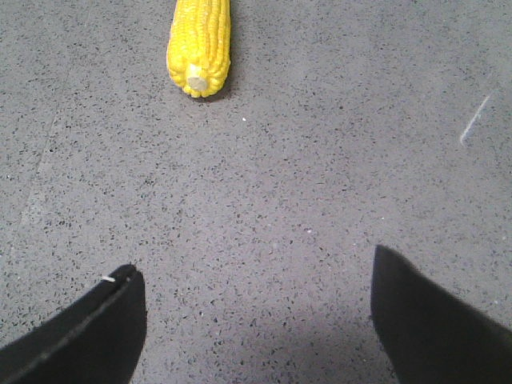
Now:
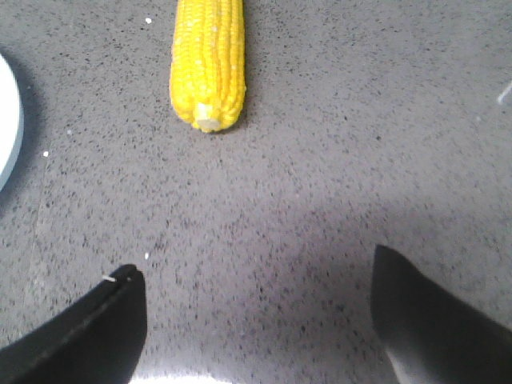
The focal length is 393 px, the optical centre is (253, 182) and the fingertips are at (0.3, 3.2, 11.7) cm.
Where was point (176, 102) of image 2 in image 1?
[171, 62]
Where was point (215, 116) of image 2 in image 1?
[203, 76]
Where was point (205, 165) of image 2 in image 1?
[193, 123]
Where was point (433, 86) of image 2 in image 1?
[385, 73]
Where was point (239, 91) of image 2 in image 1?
[224, 60]
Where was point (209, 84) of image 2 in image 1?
[199, 47]
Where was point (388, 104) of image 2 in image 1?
[349, 84]
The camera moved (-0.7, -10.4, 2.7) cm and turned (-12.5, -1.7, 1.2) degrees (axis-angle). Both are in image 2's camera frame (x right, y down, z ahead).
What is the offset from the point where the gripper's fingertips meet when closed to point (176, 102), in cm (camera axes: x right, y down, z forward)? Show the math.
In image 1: (171, 62)
Lens distortion: small
With the camera's turn undone = (171, 62) rotated by (12.5, 1.7, -1.2) degrees = (172, -37)
Parallax in y = -37 − 102 = -139 px
Pixels from centre = -37 − 182 = -219 px
Depth = (focal length × move down − pixels from centre × move ahead) ÷ parallax = (393 × (-10.4) − (-219) × 2.7) ÷ (-139) = (-4087.2 − (-591.3)) ÷ (-139) = -3495.9 ÷ (-139) = 25.2 cm
Right of the camera = (x − centre x) × depth ÷ focal length = (176 − 253) × 25.2 ÷ 393 = -4.9 cm
Down from the camera = (y − centre y) × depth ÷ focal length = (102 − 182) × 25.2 ÷ 393 = -5.1 cm
Offset = (right, down, depth) − fingertips = (-4.9, -5.1, 25.2) − (0.3, 3.2, 11.7) = (-5.2, -8.3, 13.5) cm
If I closed now, would that point be between the fingertips? no
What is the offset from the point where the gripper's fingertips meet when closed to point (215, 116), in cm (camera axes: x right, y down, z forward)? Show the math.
In image 1: (203, 76)
Lens distortion: small
With the camera's turn undone = (203, 76) rotated by (12.5, 1.7, -1.2) degrees = (208, -22)
Parallax in y = -22 − 116 = -138 px
Pixels from centre = -22 − 182 = -204 px
Depth = (focal length × move down − pixels from centre × move ahead) ÷ parallax = (393 × (-10.4) − (-204) × 2.7) ÷ (-138) = (-4087.2 − (-550.8)) ÷ (-138) = -3536.4 ÷ (-138) = 25.6 cm
Right of the camera = (x − centre x) × depth ÷ focal length = (215 − 253) × 25.6 ÷ 393 = -2.5 cm
Down from the camera = (y − centre y) × depth ÷ focal length = (116 − 182) × 25.6 ÷ 393 = -4.3 cm
Offset = (right, down, depth) − fingertips = (-2.5, -4.3, 25.6) − (0.3, 3.2, 11.7) = (-2.8, -7.5, 13.9) cm
If I closed now, would that point be between the fingertips? no
